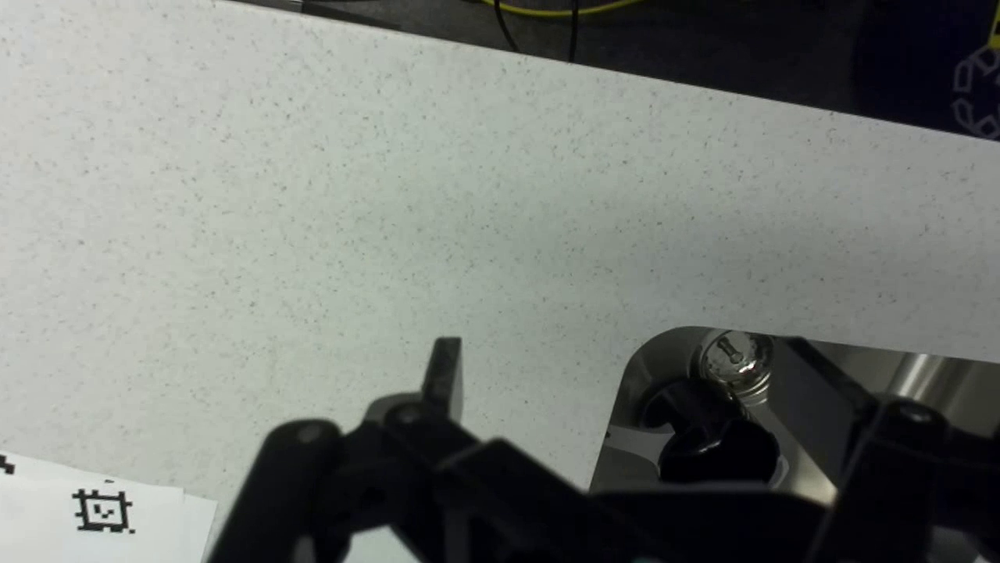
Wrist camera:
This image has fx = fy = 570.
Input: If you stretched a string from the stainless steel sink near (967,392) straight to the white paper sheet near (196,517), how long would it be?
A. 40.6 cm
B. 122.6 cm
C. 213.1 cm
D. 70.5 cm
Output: D
